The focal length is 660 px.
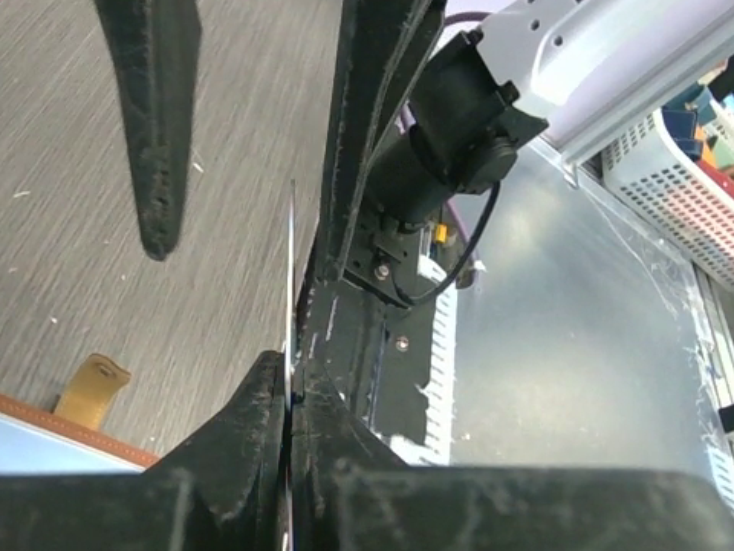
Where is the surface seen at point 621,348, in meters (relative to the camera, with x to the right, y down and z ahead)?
(0.249, 0.072, 0.681)

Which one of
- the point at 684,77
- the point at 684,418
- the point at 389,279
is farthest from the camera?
the point at 684,77

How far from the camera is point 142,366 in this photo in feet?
1.105

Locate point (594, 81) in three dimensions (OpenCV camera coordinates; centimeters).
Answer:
(25.3, -21.8, 77.7)

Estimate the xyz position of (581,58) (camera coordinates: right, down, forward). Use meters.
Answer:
(0.127, -0.129, 0.412)

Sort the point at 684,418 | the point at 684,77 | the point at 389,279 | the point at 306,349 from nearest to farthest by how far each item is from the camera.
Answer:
1. the point at 306,349
2. the point at 389,279
3. the point at 684,418
4. the point at 684,77

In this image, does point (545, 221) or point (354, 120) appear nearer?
point (354, 120)

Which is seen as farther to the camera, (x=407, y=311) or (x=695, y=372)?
(x=695, y=372)

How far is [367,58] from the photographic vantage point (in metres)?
0.122

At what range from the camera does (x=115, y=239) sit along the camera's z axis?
0.365 metres

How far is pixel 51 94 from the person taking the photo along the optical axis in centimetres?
38.7

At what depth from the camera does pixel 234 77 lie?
0.511 meters

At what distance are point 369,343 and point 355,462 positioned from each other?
0.372 meters

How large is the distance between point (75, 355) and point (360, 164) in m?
0.242

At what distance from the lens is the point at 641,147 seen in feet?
2.691

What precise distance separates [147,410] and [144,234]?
21.7cm

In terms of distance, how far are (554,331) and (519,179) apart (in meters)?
0.190

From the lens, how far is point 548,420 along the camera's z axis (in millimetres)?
542

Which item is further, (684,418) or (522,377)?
(684,418)

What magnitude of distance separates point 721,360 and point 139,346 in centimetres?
72.0

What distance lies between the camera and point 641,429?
0.627 meters

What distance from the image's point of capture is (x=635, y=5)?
389 millimetres

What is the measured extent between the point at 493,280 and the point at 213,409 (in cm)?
31.7
